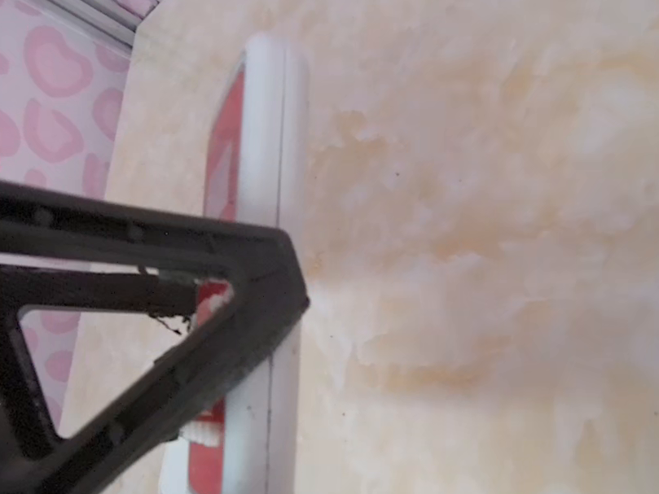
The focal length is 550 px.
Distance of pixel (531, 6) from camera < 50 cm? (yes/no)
Yes.
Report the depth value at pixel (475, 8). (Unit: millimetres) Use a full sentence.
Pixel (475, 8) appears at a camera distance of 255 mm.
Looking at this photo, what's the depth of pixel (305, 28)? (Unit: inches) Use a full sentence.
Measured from the camera, pixel (305, 28) is 14.3 in away.
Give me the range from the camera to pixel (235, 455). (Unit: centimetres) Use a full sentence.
Looking through the camera, pixel (235, 455) is about 10.8 cm away.
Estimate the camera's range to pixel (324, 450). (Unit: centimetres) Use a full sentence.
In this image, the depth of pixel (324, 450) is roughly 24.5 cm.
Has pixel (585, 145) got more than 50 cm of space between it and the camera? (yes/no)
No.
